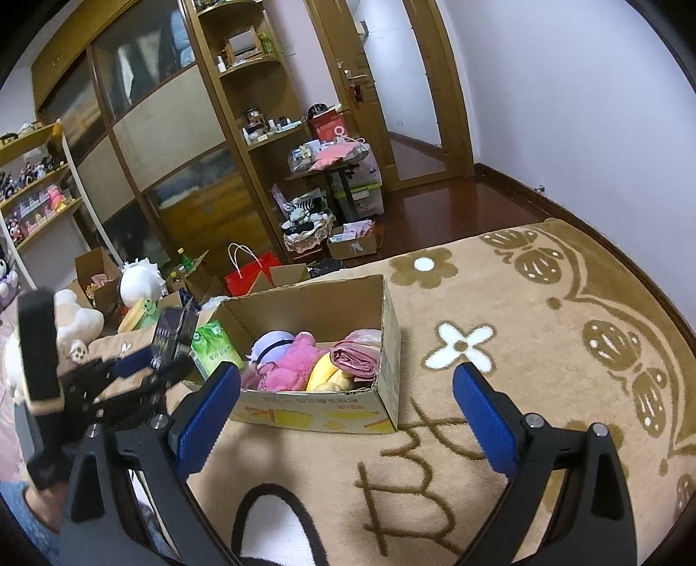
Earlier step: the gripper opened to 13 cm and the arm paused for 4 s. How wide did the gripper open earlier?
The gripper opened to 13 cm.
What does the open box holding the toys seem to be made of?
Brown cardboard
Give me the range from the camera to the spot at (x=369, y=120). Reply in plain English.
Roughly 1588 mm from the viewpoint.
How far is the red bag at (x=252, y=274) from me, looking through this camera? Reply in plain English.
Maybe 970 mm.
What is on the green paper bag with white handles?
The paper bag with white handles is red, not green, and no clear print can be made out on it.
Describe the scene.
A room has a large tan carpet with brown and white flower patterns, and an open box of soft, colorful items sits on it. Behind it are wooden cabinets, shelves full of small objects, and a door with a glass panel. Two dark gripper fingers with blue pads reach in from the bottom, and part of another gripper is visible at the left.
